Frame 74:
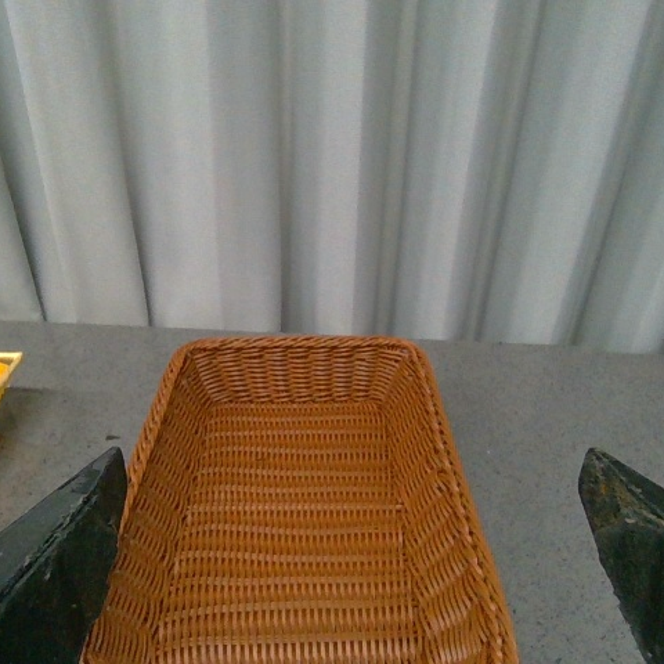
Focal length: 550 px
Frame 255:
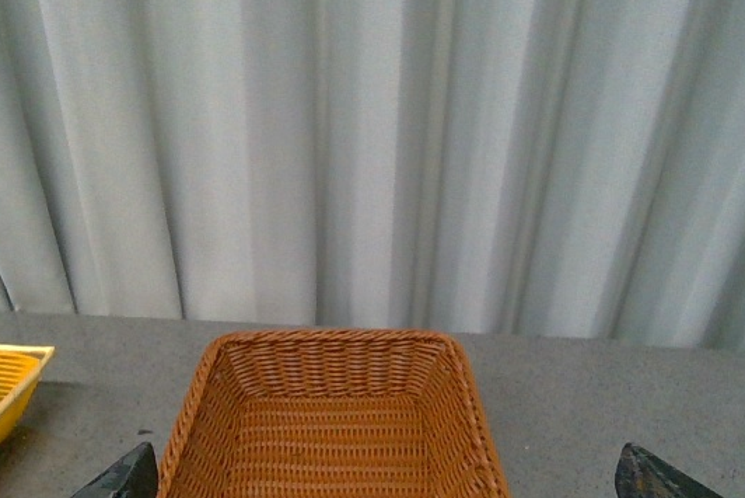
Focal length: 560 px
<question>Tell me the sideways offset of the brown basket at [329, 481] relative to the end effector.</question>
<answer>Left 0.009 meters</answer>
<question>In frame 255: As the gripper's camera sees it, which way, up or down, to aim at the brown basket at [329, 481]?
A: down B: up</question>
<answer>A: down</answer>
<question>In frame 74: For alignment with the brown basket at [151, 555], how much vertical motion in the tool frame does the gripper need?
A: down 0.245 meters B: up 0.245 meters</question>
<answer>A: down 0.245 meters</answer>
